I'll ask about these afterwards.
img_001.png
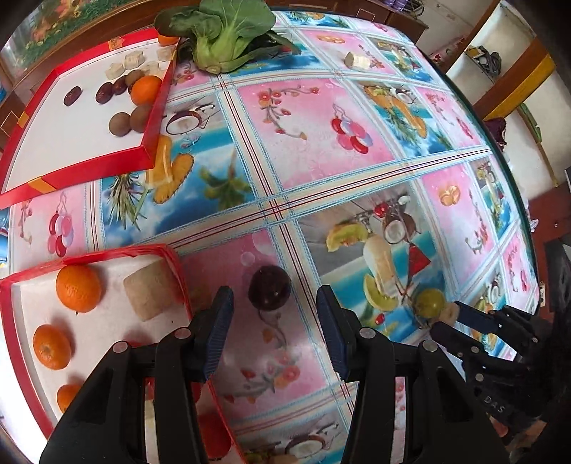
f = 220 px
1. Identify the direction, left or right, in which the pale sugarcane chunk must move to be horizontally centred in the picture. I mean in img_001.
right
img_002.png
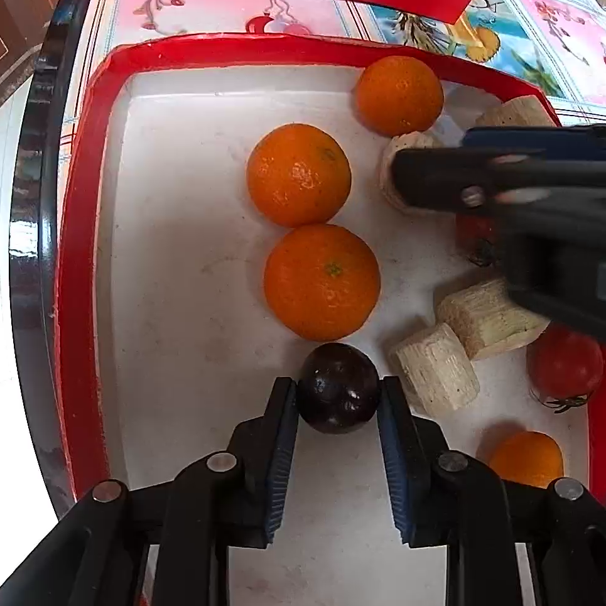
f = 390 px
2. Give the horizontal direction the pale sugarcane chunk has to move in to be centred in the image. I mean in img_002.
left
